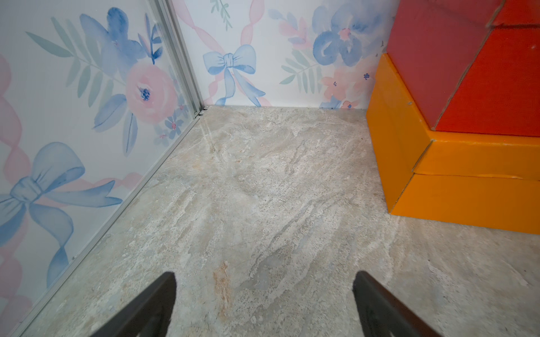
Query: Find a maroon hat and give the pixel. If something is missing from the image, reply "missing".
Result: missing
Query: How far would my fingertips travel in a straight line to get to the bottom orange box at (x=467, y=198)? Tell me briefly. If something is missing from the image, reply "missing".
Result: Measured at the fingertips, my distance to the bottom orange box at (x=467, y=198) is 0.245 metres.
